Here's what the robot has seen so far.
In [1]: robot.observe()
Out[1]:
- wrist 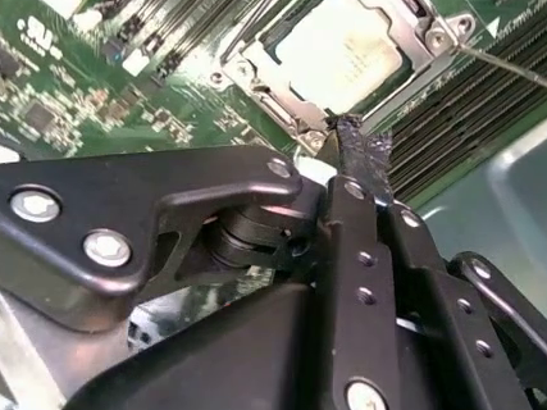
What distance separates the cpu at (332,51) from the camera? 20.9 centimeters
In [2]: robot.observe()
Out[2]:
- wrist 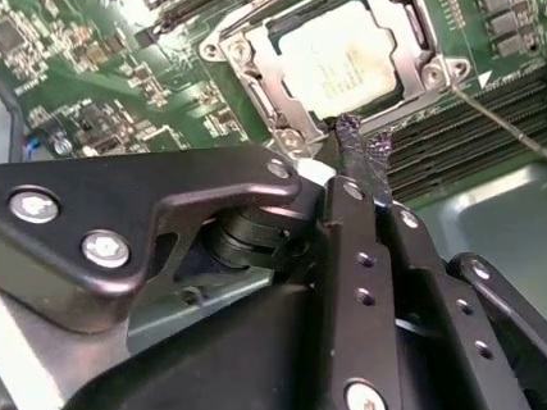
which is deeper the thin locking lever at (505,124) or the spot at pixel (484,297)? the thin locking lever at (505,124)
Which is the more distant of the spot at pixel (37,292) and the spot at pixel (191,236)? the spot at pixel (191,236)
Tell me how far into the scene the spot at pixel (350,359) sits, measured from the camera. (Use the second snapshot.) 6.7 centimeters
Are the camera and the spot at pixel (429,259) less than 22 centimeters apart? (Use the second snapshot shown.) yes
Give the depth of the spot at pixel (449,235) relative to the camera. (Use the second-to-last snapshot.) 23.4 centimeters
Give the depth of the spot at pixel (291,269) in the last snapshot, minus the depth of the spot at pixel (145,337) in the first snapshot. -20.8 centimeters
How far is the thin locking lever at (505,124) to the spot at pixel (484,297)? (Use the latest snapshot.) 15.0 centimeters
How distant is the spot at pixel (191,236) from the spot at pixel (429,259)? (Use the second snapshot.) 5.1 centimeters
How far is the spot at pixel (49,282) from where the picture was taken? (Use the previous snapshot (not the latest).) 6.8 centimeters
